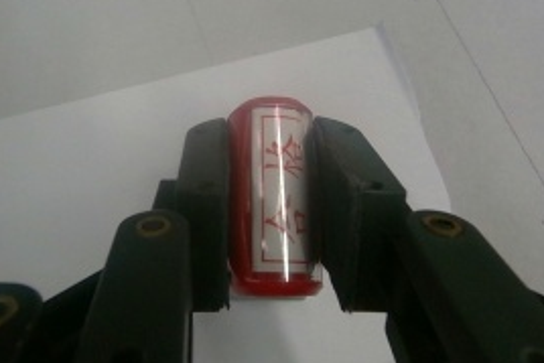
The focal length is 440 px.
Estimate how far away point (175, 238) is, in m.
0.067
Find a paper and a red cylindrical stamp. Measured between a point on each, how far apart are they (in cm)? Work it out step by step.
Paper: pixel (59, 167), depth: about 13.9 cm
Red cylindrical stamp: pixel (275, 248), depth: about 8.4 cm
Gap across the image: about 6.3 cm
Depth gap = 13.9 - 8.4 = 5.5 cm
Distance = sqrt(gap across the image^2 + depth gap^2) = sqrt(6.3^2 + 5.5^2) = 8.4 cm
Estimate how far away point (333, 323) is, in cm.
12.8
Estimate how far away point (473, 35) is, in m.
0.165
